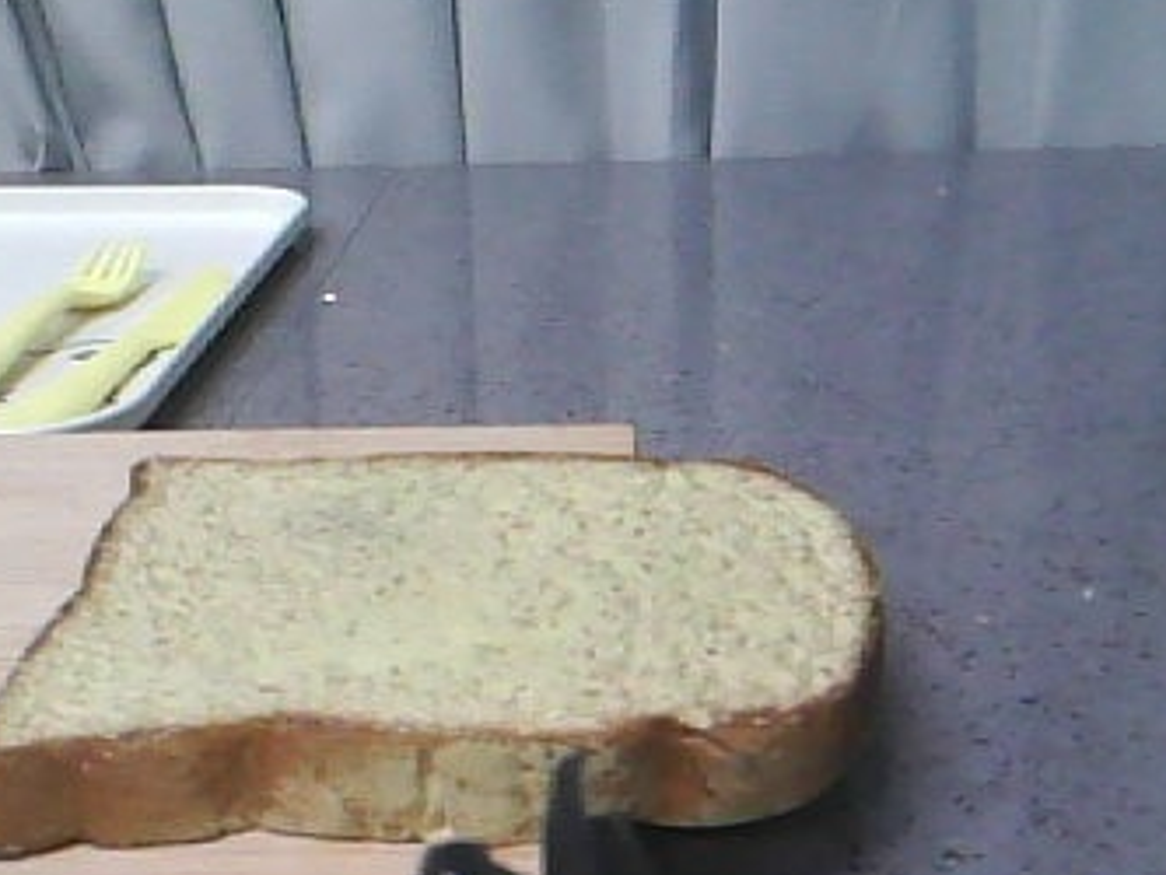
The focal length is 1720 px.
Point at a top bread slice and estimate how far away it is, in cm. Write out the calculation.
Pixel: (337, 649)
Edges: (22, 659), (879, 635)
Size in pixels = √((879 - 22)² + (659 - 635)²) = 857 px
Physical size ≈ 14.0 cm
Depth = focal length × physical size / size in pixels = 1720 × 14.0 / 857 = 28.1 cm
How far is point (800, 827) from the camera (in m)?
0.287
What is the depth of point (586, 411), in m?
0.475
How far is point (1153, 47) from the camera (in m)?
0.705
